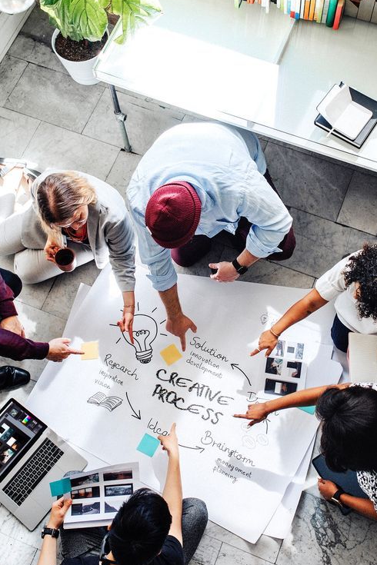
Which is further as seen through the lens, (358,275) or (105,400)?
(105,400)

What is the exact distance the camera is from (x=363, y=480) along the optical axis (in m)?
2.12

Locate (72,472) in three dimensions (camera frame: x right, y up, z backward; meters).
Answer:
(-0.46, -0.76, -2.44)

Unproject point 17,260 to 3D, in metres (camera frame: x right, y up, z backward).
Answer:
(-0.80, 0.10, -2.83)

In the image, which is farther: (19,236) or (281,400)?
(19,236)

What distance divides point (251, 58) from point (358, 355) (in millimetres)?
1241

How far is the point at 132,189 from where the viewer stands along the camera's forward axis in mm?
2127

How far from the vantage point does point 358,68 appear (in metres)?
2.36

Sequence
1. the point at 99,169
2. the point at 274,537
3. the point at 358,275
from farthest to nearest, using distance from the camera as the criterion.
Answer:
the point at 99,169, the point at 274,537, the point at 358,275

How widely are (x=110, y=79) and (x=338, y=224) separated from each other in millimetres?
1227

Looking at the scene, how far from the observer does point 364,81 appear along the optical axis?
2.33 metres

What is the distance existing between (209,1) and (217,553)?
2.27 meters

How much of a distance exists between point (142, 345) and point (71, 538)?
797mm

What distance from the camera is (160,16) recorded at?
8.19 feet

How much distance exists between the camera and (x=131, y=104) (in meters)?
3.12

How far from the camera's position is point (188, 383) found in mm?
2548

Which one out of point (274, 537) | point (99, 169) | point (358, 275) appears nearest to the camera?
point (358, 275)

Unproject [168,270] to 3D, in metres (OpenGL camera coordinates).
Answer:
(-0.07, 0.04, -2.31)

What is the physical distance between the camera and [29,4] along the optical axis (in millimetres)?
1494

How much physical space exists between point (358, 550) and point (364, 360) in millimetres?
802

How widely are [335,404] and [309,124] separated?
106 cm

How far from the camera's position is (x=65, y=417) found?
255 cm

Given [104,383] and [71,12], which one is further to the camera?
[104,383]
